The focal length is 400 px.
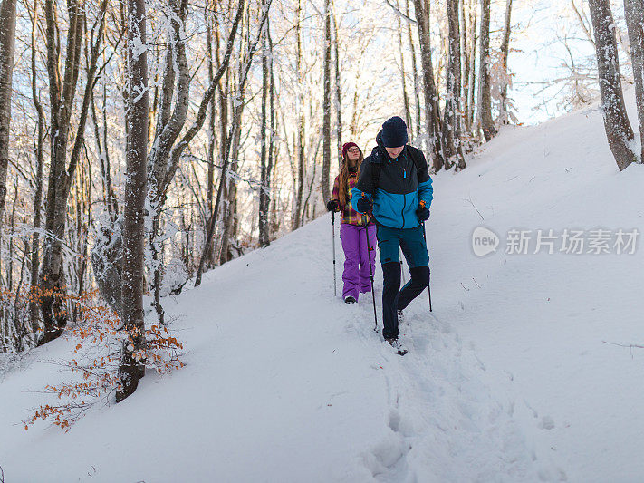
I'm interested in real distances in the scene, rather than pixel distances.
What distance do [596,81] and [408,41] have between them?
5.58 metres

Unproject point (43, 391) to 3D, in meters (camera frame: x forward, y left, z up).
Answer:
(4.71, 3.31, -1.78)

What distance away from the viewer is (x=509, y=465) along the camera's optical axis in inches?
95.4

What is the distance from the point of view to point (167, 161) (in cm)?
480

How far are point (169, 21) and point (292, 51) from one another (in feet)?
35.8

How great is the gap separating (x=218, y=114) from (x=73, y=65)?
781cm

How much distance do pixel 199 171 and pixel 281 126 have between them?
166 inches

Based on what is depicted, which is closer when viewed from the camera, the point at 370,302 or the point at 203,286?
the point at 370,302

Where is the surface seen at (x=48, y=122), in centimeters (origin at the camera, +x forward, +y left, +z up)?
(864, 598, 259)

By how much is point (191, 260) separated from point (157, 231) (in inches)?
266

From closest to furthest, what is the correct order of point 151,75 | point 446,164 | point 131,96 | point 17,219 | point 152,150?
point 131,96, point 152,150, point 151,75, point 446,164, point 17,219

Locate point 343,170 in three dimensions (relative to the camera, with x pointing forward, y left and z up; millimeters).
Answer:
(4955, -265, 868)

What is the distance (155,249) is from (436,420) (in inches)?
147

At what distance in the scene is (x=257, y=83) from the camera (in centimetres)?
1598

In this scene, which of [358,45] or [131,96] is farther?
[358,45]

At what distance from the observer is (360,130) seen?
17.7 meters

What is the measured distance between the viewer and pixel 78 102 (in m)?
11.3

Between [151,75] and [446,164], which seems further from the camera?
[446,164]

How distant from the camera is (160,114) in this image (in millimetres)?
5142

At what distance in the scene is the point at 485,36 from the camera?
31.4ft

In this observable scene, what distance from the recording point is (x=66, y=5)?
8173 millimetres

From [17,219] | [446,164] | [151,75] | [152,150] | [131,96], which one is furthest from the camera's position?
[17,219]

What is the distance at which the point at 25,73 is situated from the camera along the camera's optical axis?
10.6 meters
